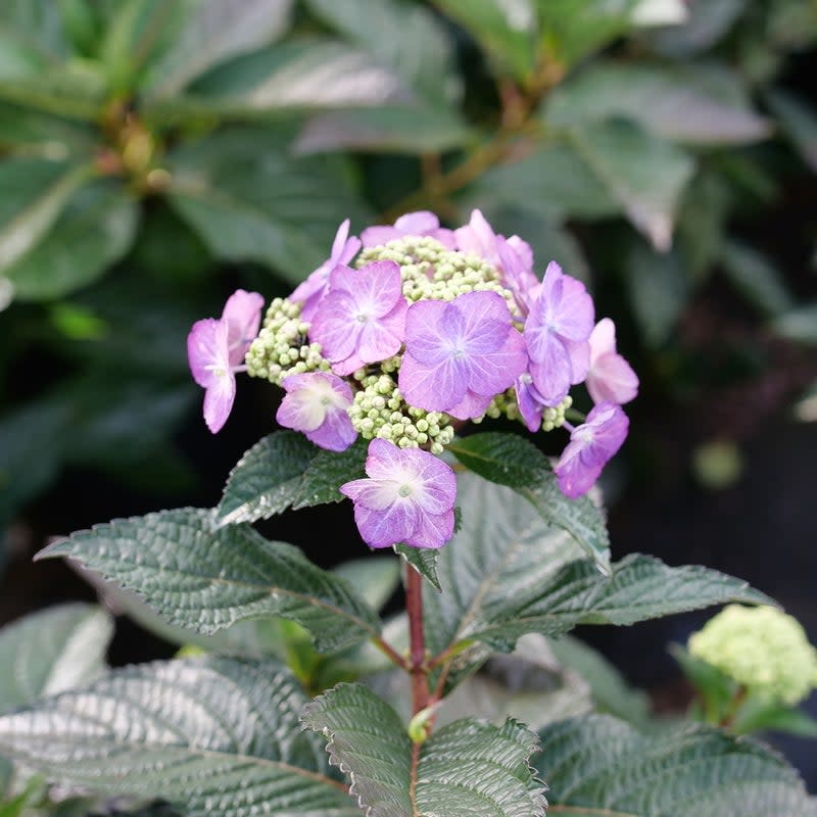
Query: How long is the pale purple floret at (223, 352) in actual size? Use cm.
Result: 3.5
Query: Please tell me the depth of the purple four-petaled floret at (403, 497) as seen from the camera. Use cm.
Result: 32.8
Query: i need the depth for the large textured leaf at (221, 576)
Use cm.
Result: 36.8
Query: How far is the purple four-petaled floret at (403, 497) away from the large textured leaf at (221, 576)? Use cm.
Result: 6.5
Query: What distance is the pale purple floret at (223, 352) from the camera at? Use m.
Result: 0.358
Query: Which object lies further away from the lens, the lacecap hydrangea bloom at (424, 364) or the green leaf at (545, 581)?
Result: green leaf
